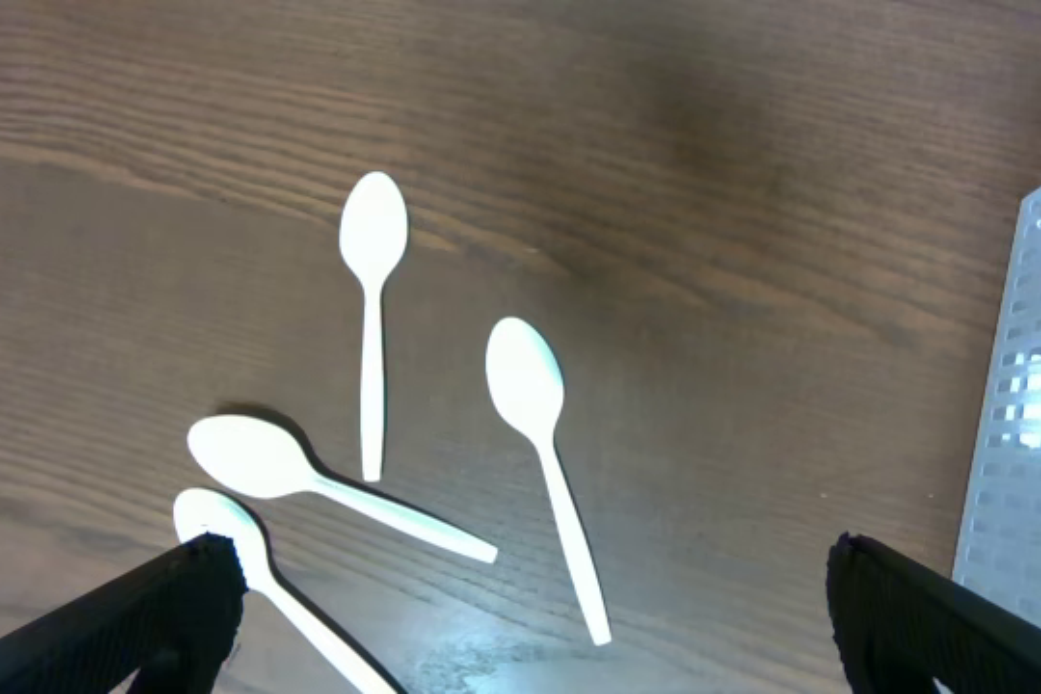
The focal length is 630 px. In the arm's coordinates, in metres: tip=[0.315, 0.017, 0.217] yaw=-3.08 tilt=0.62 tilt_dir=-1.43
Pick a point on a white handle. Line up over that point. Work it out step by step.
White handle: at (571, 533)
Where the gripper would land: (548, 488)
Error right in the image ≈ 0.012 m
Error up in the image ≈ -0.022 m
Image right, in the arm's axes = (cos(yaw), sin(yaw)) = (cos(-3.08), sin(-3.08)) = (-0.998, -0.062)
Image up, in the arm's axes = (-sin(yaw), cos(yaw)) = (0.062, -0.998)
Move = error right × image right + error up × image up = 0.012 × (-0.998, -0.062) + (-0.022) × (0.062, -0.998) = (-0.013, 0.021) m
Goal = tip + move = (0.315, 0.017) + (-0.013, 0.021) = (0.302, 0.038) m
Distance to move = √((-0.013)² + 0.021²) = 0.025 m
Lined up already (within 0.02 m)? 0.025 ≥ 0.02, so no
